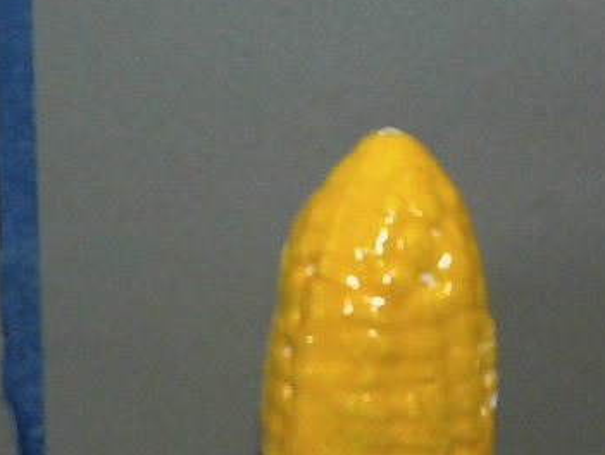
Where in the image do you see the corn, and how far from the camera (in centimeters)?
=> (386, 361), 12.2 cm
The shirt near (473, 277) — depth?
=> not in this picture
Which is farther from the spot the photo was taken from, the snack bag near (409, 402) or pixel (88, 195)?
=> no snack bag visible
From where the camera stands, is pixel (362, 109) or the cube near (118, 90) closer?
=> cube not found
